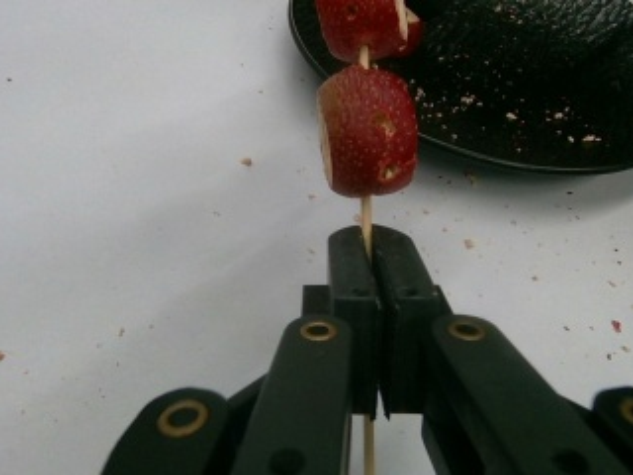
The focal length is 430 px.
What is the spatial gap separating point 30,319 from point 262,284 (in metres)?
0.074

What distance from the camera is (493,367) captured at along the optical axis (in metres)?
0.061

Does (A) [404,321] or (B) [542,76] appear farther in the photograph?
(B) [542,76]

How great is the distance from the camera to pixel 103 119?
19.1 centimetres

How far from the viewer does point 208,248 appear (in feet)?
0.517

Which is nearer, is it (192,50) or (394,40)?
(394,40)

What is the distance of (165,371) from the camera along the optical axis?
0.132 meters

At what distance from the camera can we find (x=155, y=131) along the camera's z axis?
0.620ft

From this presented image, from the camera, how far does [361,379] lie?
0.074 metres

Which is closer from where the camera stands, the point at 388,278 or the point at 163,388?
the point at 388,278

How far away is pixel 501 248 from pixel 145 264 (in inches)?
5.30

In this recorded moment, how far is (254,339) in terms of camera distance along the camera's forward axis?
0.457ft

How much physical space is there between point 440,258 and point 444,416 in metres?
0.102

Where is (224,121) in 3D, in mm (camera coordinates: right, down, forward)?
(-42, -53, 196)

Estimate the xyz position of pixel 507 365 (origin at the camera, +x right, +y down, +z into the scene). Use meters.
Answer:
(0.028, 0.019, 0.062)

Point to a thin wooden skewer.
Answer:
[366,212]

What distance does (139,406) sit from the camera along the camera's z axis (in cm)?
12.5
